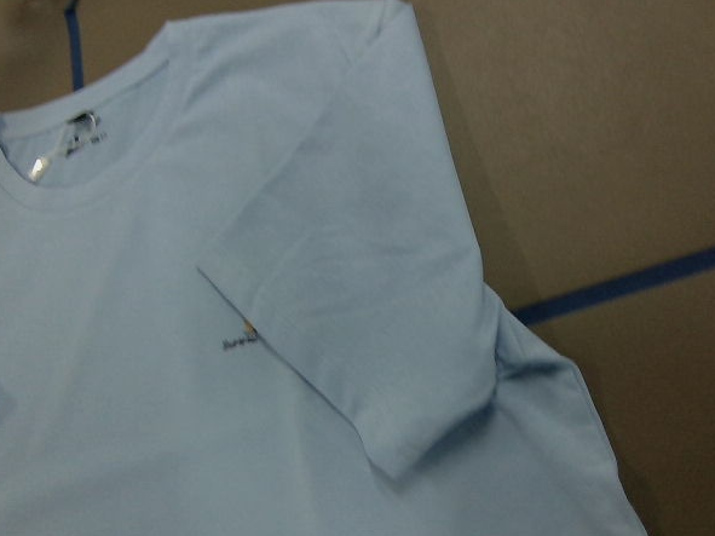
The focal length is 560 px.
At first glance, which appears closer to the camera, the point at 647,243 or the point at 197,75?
the point at 647,243

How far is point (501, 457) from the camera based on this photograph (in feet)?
0.860

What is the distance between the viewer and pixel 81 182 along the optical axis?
390 millimetres

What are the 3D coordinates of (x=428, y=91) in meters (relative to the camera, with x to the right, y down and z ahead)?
(0.040, -0.099, 0.312)

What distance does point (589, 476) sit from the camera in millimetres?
248

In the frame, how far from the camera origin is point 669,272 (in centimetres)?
25.9

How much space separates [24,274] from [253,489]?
22.6cm

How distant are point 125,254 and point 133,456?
0.125 meters

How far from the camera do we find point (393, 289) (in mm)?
293

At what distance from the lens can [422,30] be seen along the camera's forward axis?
33.3 centimetres

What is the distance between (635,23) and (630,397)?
0.634 ft

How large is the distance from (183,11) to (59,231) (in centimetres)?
17.9

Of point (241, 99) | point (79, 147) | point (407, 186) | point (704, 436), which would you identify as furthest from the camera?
point (79, 147)

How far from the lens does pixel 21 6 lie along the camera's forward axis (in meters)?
0.457

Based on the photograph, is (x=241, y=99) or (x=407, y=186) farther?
(x=241, y=99)

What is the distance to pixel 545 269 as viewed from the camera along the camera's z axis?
277mm

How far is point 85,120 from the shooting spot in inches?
15.85

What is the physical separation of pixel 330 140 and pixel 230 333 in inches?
5.00

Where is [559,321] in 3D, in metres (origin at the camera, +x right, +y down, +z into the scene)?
(0.097, 0.026, 0.269)

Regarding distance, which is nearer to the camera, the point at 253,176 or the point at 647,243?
the point at 647,243

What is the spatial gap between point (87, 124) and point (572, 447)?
375 millimetres

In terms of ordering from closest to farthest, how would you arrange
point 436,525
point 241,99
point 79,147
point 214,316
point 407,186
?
point 436,525 < point 407,186 < point 214,316 < point 241,99 < point 79,147

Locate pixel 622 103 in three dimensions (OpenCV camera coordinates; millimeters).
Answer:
(136, -84, 285)
